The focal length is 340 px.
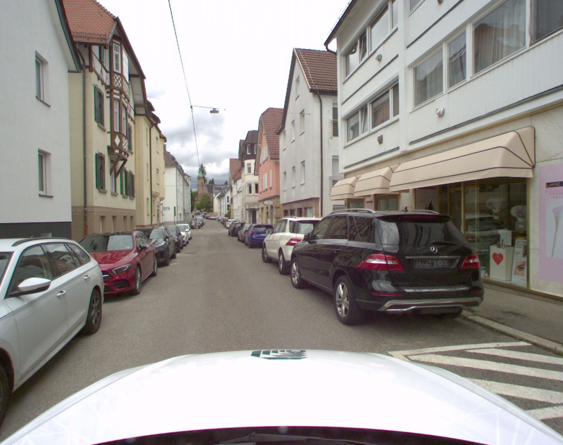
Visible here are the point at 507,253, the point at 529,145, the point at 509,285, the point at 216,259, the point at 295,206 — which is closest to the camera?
the point at 529,145

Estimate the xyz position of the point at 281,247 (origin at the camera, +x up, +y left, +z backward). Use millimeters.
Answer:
(-746, 26, -10256)

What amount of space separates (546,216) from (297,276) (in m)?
4.97

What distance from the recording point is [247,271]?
10707mm

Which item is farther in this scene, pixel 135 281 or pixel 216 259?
pixel 216 259

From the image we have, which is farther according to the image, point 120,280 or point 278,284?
point 278,284

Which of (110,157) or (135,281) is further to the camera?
(110,157)

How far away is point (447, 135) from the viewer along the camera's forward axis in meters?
8.23

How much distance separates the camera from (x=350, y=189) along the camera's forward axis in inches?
507

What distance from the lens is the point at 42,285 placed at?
307cm

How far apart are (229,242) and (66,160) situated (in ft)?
46.3

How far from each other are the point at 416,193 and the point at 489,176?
12.2ft

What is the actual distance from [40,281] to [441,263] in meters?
4.41

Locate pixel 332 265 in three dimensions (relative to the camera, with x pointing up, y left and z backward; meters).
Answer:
(-0.68, -0.83, -5.47)

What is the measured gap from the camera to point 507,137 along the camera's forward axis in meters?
6.20

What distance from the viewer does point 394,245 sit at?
444cm

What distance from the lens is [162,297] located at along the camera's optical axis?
7243 millimetres

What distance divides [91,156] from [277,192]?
705 inches

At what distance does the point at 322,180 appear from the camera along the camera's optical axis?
1959 cm

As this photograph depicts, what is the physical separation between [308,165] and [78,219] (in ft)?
41.5

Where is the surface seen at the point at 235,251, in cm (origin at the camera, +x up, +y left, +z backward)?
(-153, 247, -1765)

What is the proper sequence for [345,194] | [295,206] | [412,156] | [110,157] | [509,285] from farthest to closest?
[295,206] → [110,157] → [345,194] → [412,156] → [509,285]

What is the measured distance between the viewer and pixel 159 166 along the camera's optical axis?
1294 inches
